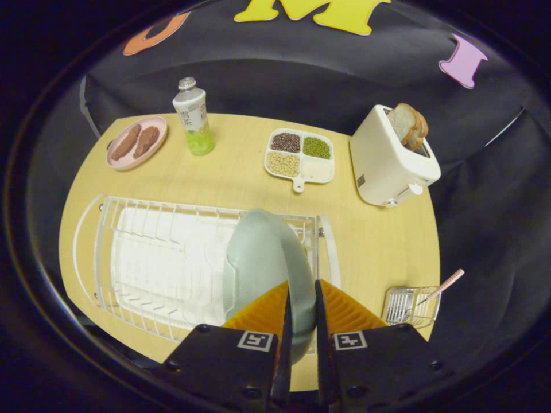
Find the depth of the square black-and-white coded marker located at (255, 340).
Answer:
60 millimeters
Do you think point (233, 132) or the wooden table located at (232, 178) is closer to the camera?
Answer:
the wooden table located at (232, 178)
What depth would a depth sensor at the camera report for the toaster located at (390, 161)?
Answer:
288 millimeters
Say which is nearer to the lens: point (167, 198) or the bottle located at (192, 117).
Answer:
the bottle located at (192, 117)
Quick check: how far is point (167, 198) from the dish rack located at (163, 263)?
Answer:
156 millimeters
